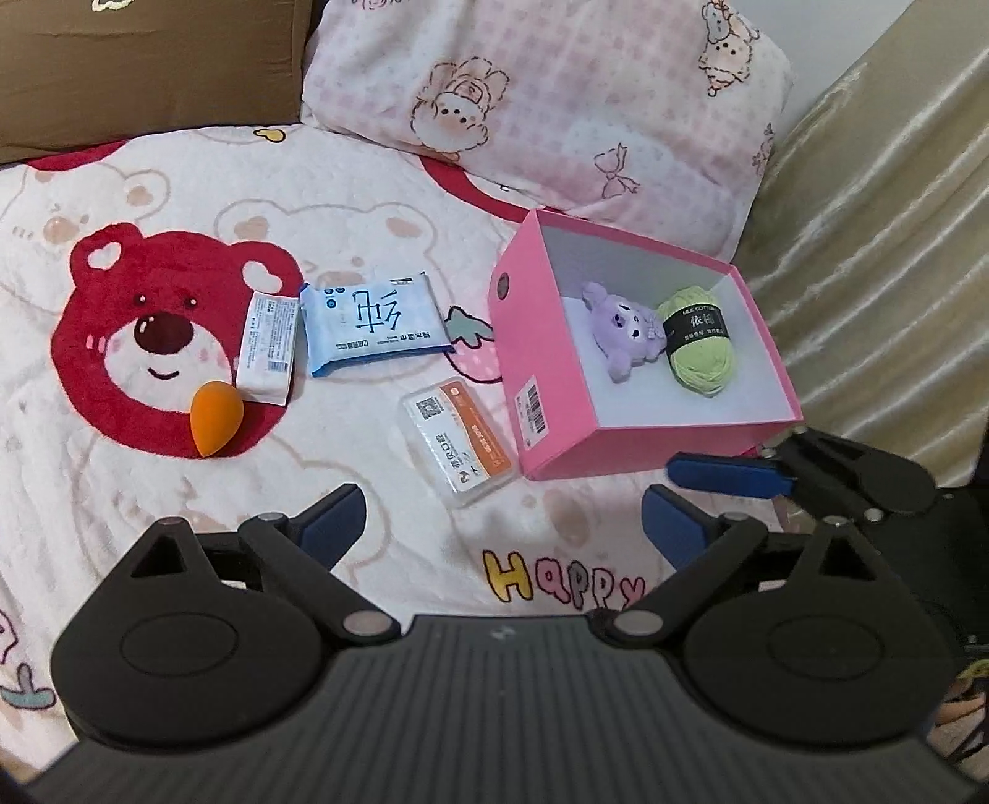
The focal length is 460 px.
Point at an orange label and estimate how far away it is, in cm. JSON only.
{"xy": [483, 437], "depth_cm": 34.3}
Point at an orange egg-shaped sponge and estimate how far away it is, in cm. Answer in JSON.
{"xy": [217, 418], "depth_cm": 27.0}
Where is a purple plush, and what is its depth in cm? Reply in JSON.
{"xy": [622, 328], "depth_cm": 45.6}
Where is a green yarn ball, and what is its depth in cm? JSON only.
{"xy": [699, 347], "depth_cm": 46.0}
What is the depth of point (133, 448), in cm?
24.6
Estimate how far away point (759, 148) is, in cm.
51.7
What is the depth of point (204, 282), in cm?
32.9
